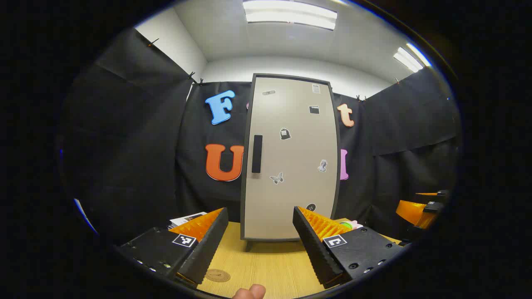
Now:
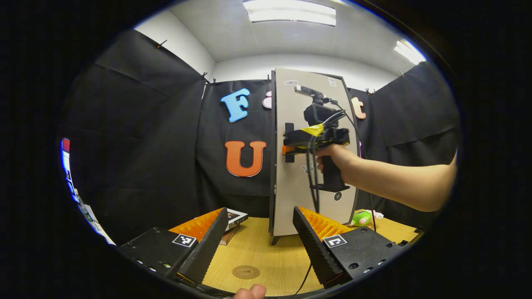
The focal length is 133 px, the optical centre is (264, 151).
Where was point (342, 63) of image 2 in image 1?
[334, 68]
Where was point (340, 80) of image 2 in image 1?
[327, 86]
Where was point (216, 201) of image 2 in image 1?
[195, 204]
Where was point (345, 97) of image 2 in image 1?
[329, 105]
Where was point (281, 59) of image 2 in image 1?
[272, 62]
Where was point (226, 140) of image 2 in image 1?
[207, 143]
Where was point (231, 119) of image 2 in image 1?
[213, 122]
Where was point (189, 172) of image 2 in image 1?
[169, 174]
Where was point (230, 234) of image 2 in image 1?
hidden
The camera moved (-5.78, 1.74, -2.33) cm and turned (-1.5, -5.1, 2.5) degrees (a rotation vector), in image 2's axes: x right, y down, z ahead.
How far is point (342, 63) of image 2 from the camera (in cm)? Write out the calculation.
Same point in image 1: (334, 68)
Lens distortion: too large to triangulate
Estimated depth: about 127.4 cm
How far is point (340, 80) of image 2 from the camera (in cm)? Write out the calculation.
Same point in image 1: (327, 86)
Lens distortion: too large to triangulate
Estimated depth: about 53.6 cm
